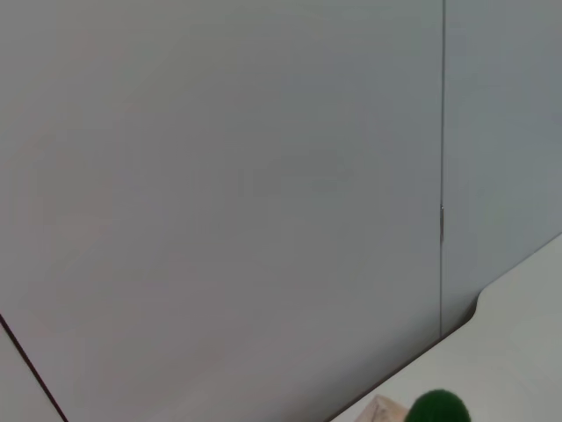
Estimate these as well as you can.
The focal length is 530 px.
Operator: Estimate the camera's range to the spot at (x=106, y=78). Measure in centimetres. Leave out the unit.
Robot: 31.3
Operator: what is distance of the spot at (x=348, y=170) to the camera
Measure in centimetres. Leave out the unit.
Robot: 45.2
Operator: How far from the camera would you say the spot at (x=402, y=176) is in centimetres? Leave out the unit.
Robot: 49.3
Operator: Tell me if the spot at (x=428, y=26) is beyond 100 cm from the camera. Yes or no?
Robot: No.
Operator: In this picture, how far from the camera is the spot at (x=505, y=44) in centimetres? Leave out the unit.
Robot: 49.4
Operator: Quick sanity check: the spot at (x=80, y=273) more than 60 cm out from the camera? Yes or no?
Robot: No.
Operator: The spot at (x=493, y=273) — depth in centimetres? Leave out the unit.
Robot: 65.7
